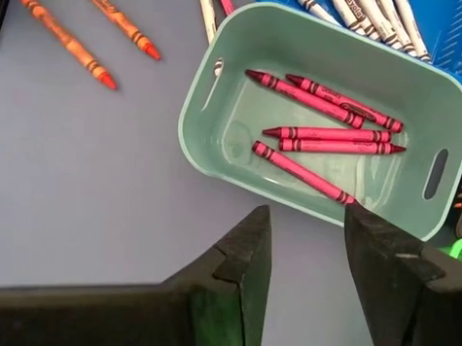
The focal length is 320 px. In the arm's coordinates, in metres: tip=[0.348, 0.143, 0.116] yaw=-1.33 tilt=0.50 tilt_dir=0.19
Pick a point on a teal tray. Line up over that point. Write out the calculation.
Teal tray: at (327, 142)
Going straight down, the gripper lands at: (289, 219)
Gap right in the image ≈ 0.026 m
Gap up in the image ≈ 0.054 m
Image right, in the arm's axes = (cos(yaw), sin(yaw)) = (cos(-1.33), sin(-1.33)) = (0.238, -0.971)
Image up, in the arm's axes = (-sin(yaw), cos(yaw)) = (0.971, 0.238)
Move = gap right × image right + gap up × image up = 0.026 × (0.238, -0.971) + 0.054 × (0.971, 0.238) = (0.059, -0.012) m
Goal = tip + move = (0.348, 0.143) + (0.059, -0.012) = (0.407, 0.131) m
Distance to move = √(0.059² + (-0.012)²) = 0.060 m
Lined up before moving (within 0.02 m)? 0.060 ≥ 0.02, so no
